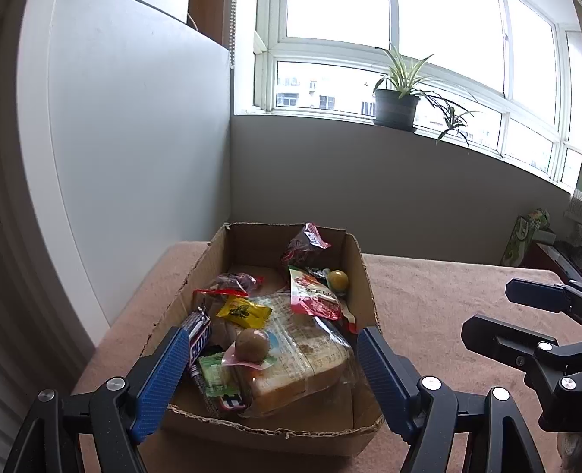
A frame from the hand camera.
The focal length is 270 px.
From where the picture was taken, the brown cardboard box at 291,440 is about 11.6 centimeters away.
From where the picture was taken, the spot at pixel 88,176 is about 20.3 centimeters away.
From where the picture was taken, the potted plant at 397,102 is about 66.3 centimeters away.
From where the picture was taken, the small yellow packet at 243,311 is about 21.8 centimeters away.
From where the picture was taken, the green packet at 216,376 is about 17.0 centimeters away.
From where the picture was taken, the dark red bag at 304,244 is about 30.7 centimeters away.
